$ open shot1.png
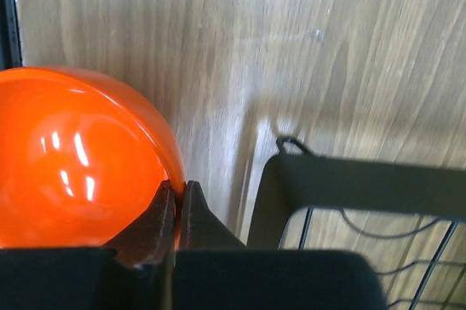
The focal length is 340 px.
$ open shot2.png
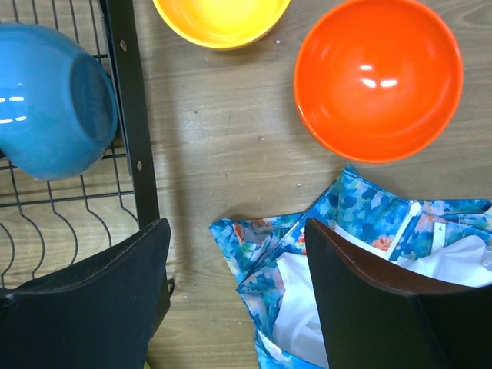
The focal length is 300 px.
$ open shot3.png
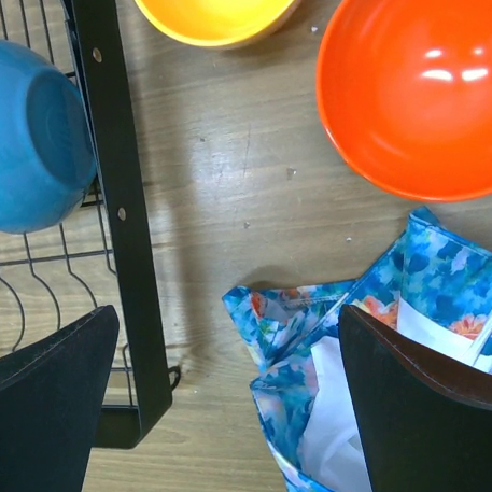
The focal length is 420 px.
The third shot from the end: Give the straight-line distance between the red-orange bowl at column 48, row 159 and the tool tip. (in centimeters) 7.4
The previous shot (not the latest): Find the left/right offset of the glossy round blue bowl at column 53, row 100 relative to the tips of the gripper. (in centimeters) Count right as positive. -12.0
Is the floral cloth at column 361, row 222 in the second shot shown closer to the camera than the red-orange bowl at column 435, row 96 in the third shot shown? no
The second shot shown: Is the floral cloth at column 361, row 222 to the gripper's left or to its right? right
